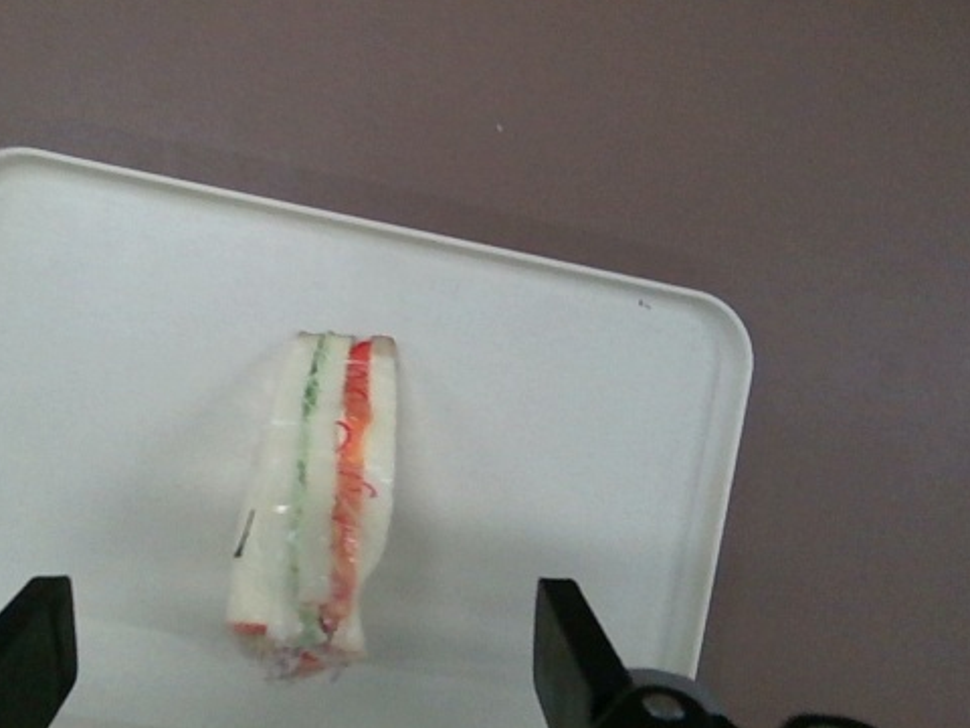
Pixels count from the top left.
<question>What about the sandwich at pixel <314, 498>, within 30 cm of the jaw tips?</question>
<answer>Yes.</answer>
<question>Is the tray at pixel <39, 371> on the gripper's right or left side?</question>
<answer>left</answer>
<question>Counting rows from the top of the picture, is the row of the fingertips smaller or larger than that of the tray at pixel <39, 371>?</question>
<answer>Larger.</answer>
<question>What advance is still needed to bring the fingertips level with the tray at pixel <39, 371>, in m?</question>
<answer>0.192</answer>
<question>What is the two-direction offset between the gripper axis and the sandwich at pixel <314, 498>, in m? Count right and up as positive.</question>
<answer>(-0.009, -0.039)</answer>
